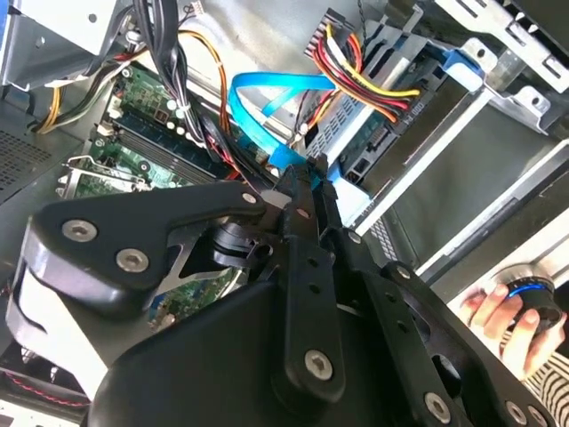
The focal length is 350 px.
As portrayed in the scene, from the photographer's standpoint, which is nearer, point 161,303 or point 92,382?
point 92,382

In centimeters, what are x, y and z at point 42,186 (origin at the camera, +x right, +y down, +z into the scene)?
(-19.7, -2.1, 28.5)

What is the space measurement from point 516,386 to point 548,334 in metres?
0.42

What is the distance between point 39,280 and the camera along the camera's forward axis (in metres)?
0.07

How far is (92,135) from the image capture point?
323 millimetres

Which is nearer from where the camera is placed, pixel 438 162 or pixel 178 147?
pixel 438 162

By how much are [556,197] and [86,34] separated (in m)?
0.22

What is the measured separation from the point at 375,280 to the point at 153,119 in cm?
27.2

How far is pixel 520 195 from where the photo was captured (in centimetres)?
17.1

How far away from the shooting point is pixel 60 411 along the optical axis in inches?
11.12

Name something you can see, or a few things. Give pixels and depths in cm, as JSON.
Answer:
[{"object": "disk", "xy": [381, 133], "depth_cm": 17.3}]

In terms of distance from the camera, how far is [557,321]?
15.40 inches

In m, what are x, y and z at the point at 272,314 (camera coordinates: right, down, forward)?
(-0.002, 0.022, 0.077)

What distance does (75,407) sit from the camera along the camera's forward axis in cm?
28.5

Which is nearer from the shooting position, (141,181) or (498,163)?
(498,163)

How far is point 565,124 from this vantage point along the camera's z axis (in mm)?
152

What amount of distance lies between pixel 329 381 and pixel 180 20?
290 mm

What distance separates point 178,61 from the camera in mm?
222
